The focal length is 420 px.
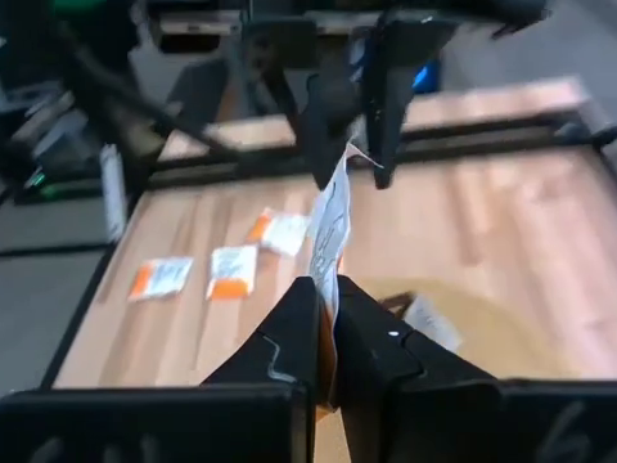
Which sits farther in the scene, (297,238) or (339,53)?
(297,238)

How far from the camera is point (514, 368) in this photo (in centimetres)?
43.5

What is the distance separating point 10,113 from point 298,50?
280.2cm

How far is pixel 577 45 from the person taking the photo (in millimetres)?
2398

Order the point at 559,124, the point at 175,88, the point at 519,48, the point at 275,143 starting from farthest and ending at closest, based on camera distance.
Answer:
the point at 175,88 → the point at 519,48 → the point at 275,143 → the point at 559,124

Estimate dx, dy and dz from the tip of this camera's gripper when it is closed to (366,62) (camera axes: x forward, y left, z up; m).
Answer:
(0.111, -0.025, 0.106)

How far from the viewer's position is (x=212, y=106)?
8.011ft

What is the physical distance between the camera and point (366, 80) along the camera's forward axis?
22.1cm

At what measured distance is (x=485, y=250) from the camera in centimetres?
54.0

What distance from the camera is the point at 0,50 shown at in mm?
1954

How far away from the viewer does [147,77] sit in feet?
9.55

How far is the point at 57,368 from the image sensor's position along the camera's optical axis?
527mm

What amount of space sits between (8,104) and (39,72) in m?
0.24

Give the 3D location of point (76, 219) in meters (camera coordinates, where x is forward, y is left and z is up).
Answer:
(2.126, 1.217, 0.064)

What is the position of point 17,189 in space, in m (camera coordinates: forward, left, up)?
(0.769, 0.559, 0.080)

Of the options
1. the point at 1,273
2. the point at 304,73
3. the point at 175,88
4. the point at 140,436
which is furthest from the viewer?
the point at 175,88

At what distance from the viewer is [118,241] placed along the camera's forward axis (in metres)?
0.67

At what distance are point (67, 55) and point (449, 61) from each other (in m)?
2.45

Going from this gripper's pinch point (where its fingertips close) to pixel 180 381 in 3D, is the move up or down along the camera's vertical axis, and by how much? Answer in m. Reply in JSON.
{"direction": "down", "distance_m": 0.159}

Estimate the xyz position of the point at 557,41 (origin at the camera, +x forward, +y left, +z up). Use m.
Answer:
(2.472, -1.449, 1.107)

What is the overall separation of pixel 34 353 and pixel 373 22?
186.5 cm

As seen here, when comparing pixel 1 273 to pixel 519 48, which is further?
pixel 519 48

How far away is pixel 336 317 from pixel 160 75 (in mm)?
3217

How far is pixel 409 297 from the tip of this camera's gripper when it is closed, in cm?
35.7

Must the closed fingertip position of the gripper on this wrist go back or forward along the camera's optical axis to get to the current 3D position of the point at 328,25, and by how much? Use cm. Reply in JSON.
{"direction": "forward", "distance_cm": 8.7}

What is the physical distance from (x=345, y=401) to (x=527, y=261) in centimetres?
50.1

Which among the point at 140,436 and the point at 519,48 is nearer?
the point at 140,436
